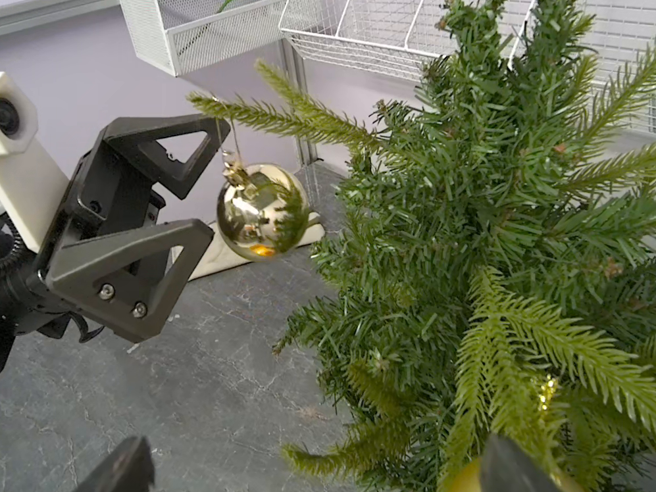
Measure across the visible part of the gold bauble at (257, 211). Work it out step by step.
Real size ≈ 4.8 cm
Edge pixels: (217, 211), (310, 211)
Size in pixels = 310 - 217 = 93 px
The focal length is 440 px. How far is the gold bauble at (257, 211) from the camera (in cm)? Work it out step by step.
Depth = focal length × real size / size in pixels = 440 × 4.8 / 93 = 22.7 cm
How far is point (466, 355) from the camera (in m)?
0.214
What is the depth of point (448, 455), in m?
0.187
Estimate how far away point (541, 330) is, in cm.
19.1
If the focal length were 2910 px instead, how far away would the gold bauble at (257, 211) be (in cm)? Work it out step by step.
Depth = focal length × real size / size in pixels = 2910 × 4.8 / 93 = 150.2 cm
